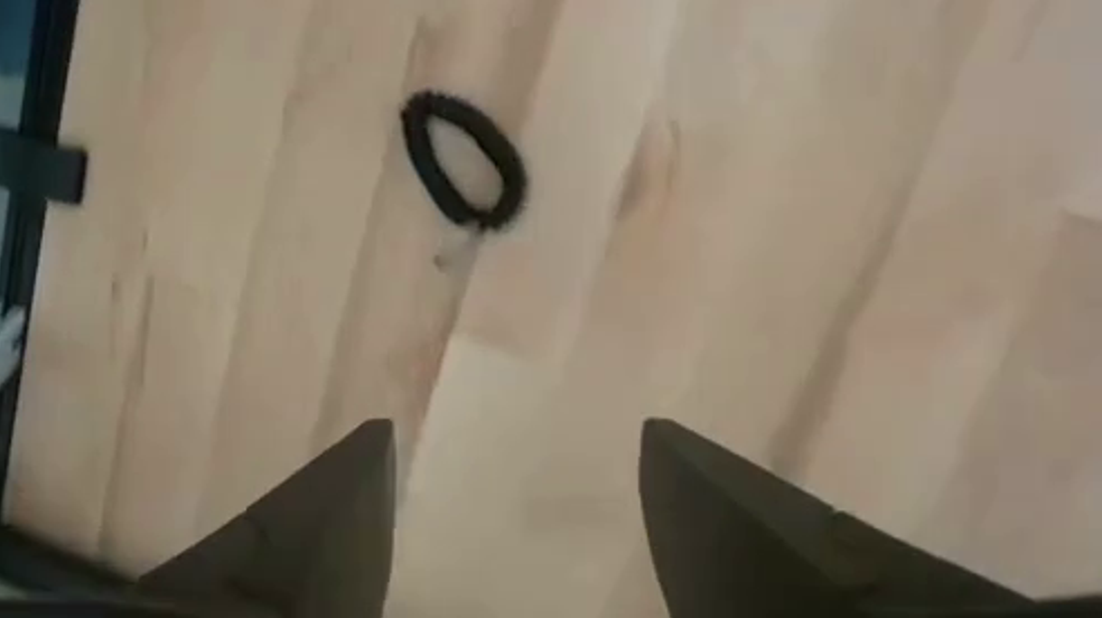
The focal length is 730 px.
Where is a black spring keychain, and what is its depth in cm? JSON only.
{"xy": [433, 106], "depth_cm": 27.6}
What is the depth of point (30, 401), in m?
0.346
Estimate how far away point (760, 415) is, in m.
0.267
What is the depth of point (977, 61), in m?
0.234
